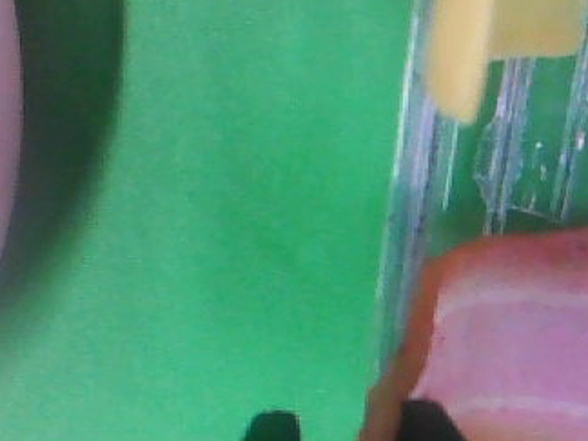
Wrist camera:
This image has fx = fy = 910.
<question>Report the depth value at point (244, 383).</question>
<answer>18.4 centimetres</answer>
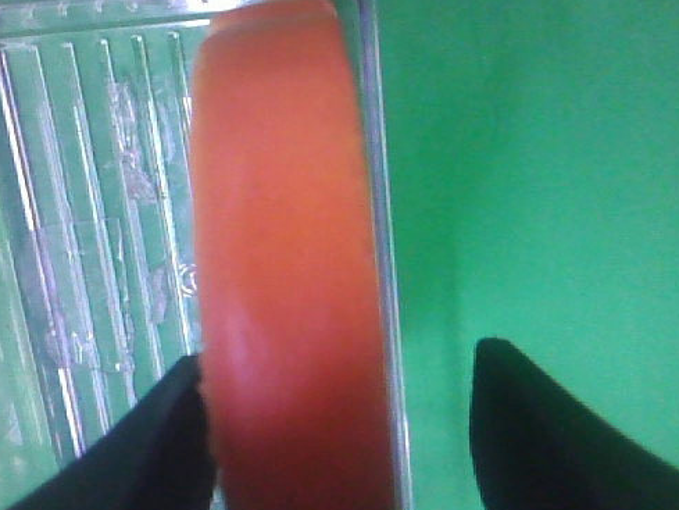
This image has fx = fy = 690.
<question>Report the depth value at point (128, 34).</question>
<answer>20.3 centimetres</answer>
